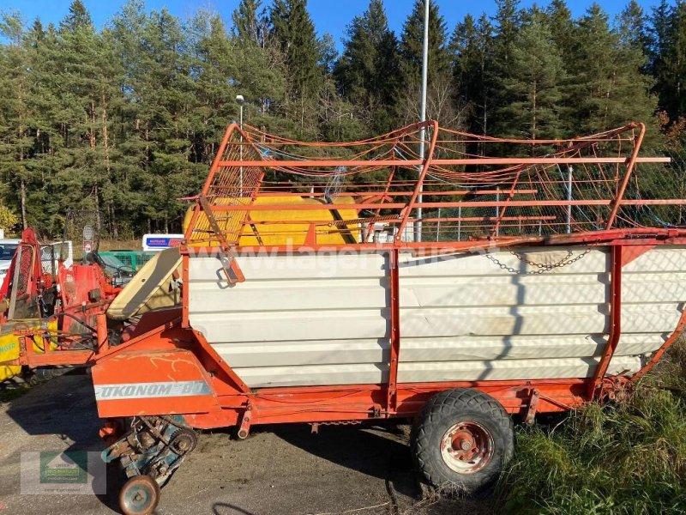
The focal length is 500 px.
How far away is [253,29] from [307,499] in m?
41.8

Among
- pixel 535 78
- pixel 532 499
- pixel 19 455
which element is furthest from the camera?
pixel 535 78

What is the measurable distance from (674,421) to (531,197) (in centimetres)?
426

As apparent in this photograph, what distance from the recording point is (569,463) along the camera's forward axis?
358 cm

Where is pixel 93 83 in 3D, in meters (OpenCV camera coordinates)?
(-15.31, -10.63, 30.38)

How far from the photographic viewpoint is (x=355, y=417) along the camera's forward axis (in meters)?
3.84

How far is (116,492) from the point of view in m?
3.93

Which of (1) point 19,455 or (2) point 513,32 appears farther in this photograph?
(2) point 513,32

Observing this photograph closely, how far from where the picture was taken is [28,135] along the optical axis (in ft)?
106

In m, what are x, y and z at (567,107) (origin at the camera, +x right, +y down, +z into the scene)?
(11.67, -7.79, 25.81)

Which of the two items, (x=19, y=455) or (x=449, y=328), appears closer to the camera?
(x=449, y=328)

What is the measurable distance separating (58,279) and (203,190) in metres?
4.82

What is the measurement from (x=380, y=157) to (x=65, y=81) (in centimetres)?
3165

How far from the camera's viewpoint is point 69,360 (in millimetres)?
4371

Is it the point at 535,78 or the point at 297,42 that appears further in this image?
the point at 297,42

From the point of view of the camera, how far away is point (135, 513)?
11.6ft

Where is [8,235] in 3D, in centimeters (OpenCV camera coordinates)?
(-2028, -132, 3005)

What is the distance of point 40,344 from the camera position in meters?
5.09

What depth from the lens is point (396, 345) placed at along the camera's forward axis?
3.60m

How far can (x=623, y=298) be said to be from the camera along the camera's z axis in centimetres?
368

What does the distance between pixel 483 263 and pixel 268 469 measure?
98.8 inches

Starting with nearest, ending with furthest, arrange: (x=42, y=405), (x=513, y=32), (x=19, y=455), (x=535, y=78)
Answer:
1. (x=19, y=455)
2. (x=42, y=405)
3. (x=535, y=78)
4. (x=513, y=32)

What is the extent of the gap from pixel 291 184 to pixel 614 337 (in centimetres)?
360
